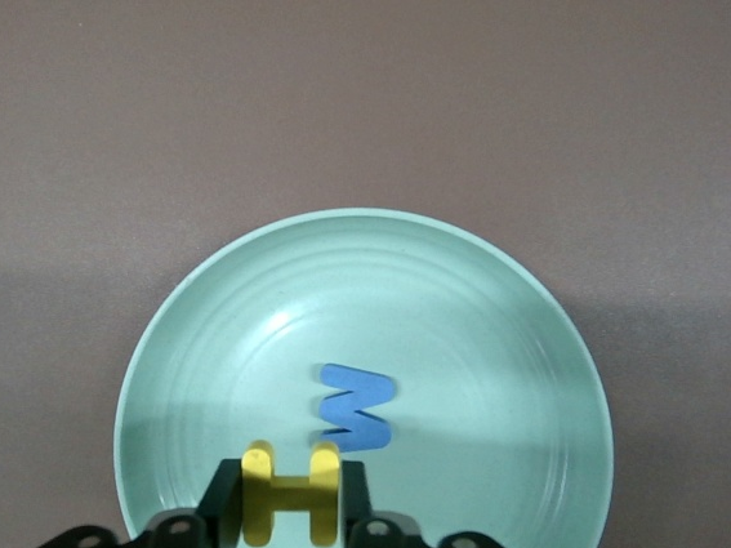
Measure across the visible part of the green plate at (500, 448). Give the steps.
Physical size ≈ 19.1 cm
Opposite edges: (134, 355), (609, 418)
Apparent size = √((609 − 134)² + (418 − 355)²) = 479 px
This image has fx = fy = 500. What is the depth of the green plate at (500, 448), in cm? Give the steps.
Distance = focal length × physical size ÷ apparent size = 500 × 19.1 ÷ 479 = 19.9 cm
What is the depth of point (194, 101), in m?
0.23
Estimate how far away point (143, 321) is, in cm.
23.2
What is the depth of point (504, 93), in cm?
21.7
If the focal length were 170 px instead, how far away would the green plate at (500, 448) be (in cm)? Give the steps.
Distance = focal length × physical size ÷ apparent size = 170 × 19.1 ÷ 479 = 6.8 cm
